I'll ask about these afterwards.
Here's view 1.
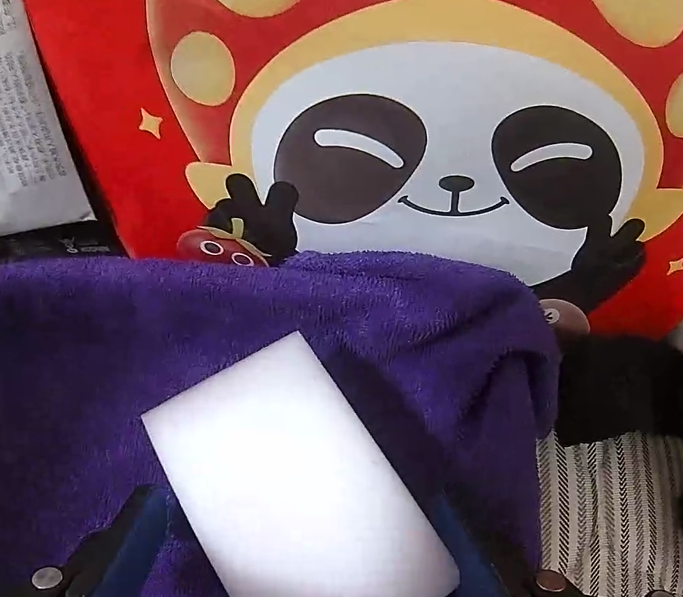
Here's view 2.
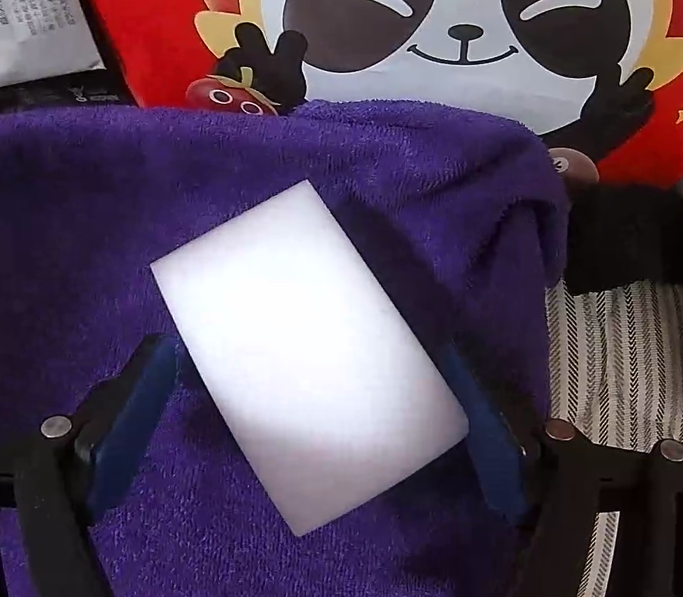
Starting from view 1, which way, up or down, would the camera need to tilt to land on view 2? down
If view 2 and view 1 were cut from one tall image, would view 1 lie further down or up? up
